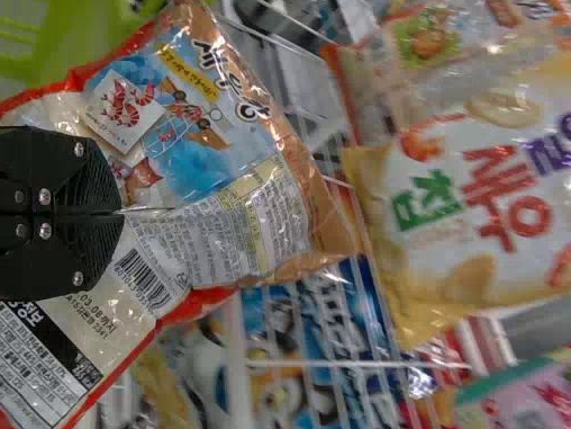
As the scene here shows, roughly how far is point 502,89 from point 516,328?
199 millimetres

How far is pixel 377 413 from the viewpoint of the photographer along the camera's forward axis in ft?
1.21

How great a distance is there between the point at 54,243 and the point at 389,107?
0.35 meters

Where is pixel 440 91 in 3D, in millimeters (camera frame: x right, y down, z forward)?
(138, -110, 400)

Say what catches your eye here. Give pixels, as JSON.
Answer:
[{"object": "snack bag", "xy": [188, 159]}]

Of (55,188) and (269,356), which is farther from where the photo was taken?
(269,356)

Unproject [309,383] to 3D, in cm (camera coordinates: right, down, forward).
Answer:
(2.1, 14.9, 39.3)

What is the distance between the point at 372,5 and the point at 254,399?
249.9cm

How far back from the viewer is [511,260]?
0.32 m

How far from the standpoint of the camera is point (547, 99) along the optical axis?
0.34 m

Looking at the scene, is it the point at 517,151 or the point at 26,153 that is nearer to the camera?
the point at 26,153

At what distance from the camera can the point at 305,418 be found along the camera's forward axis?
389 mm

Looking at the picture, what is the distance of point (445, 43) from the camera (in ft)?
1.33

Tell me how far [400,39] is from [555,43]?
0.424 feet

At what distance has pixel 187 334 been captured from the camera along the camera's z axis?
440mm

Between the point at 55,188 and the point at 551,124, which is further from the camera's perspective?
the point at 551,124

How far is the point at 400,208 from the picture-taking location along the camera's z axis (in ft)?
1.19

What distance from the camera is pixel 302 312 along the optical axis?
394mm
